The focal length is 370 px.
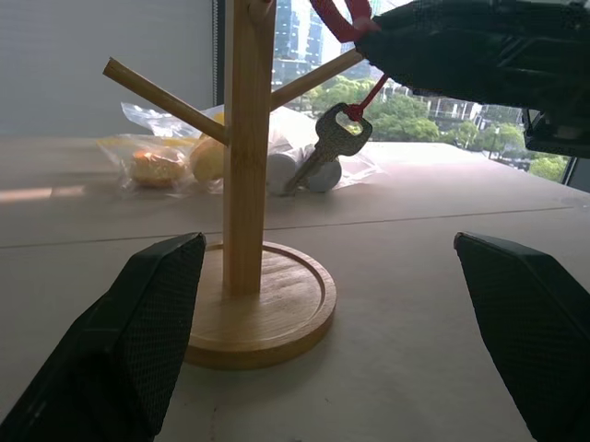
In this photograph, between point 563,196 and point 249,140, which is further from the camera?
point 563,196

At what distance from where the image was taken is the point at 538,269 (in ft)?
0.23

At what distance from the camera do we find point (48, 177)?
43.1cm

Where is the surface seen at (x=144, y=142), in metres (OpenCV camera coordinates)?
(-0.186, -0.099, 0.447)

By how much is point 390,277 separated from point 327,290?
2.67 inches

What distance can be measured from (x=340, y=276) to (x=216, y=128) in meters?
0.15

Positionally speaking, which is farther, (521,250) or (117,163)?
(117,163)

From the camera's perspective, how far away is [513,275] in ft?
0.25

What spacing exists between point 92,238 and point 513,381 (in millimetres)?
316

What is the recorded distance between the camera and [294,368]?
0.643ft

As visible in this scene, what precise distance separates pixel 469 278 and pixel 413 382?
0.408 feet

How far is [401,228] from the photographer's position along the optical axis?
0.40 metres

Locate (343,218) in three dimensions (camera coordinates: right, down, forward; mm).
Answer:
(53, -4, 411)

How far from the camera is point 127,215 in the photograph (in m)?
0.36

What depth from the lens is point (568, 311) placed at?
0.06 metres

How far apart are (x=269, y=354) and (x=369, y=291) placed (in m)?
0.11

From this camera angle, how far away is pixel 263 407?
17.1cm

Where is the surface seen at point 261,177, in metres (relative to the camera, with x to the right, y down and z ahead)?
(-0.020, -0.027, 0.216)

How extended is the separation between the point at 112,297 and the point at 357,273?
0.25 metres

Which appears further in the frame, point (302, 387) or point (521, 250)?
point (302, 387)

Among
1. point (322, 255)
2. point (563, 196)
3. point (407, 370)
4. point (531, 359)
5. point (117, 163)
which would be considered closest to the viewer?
point (531, 359)

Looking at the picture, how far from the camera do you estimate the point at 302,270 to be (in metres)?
0.28

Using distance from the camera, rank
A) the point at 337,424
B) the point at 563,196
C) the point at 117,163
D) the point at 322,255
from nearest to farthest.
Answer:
1. the point at 337,424
2. the point at 322,255
3. the point at 117,163
4. the point at 563,196
